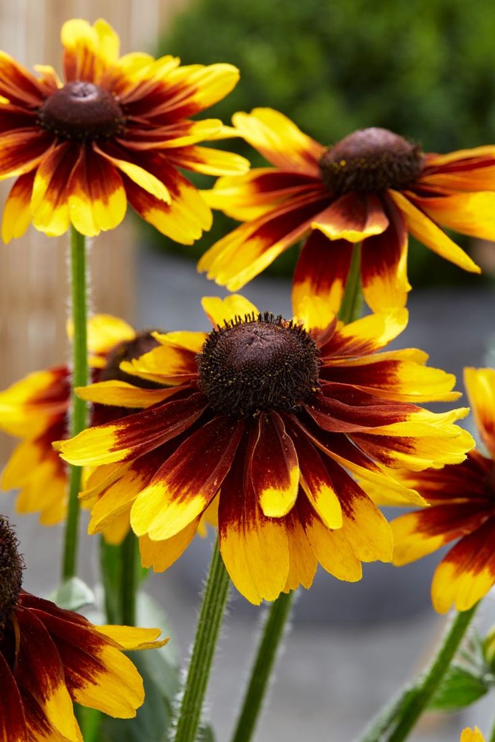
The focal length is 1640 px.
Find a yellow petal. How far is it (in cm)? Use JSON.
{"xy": [432, 234], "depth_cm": 37.2}
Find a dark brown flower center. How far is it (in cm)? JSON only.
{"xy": [258, 365], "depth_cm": 32.3}
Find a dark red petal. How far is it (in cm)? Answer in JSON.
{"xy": [386, 264], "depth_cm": 37.2}
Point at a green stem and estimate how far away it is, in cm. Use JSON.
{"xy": [77, 401], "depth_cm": 36.8}
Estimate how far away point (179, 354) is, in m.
0.350
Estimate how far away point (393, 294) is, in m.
0.368
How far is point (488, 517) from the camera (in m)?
0.356
